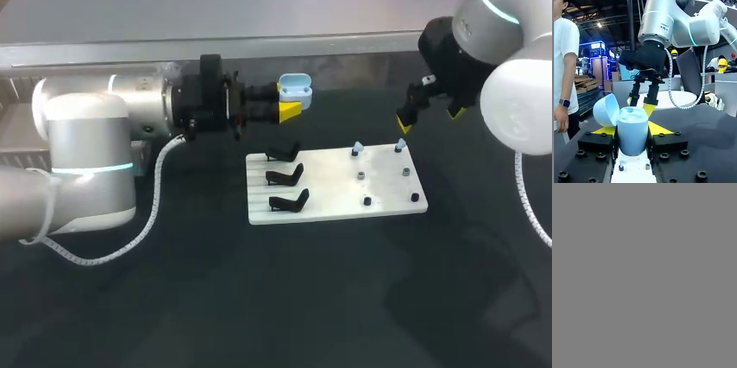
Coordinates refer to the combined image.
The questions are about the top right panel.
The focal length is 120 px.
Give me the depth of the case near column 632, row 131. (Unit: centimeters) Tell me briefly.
The camera is 9.3 cm from the case near column 632, row 131.
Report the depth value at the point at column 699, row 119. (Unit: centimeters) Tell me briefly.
Close to 49.9 cm.
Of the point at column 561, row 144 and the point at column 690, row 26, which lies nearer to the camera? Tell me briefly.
Should be the point at column 690, row 26.
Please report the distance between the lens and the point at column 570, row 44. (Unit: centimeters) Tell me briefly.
Looks like 54.1 cm.
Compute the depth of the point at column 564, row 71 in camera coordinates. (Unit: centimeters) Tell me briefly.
The point at column 564, row 71 sits about 55.3 cm away.
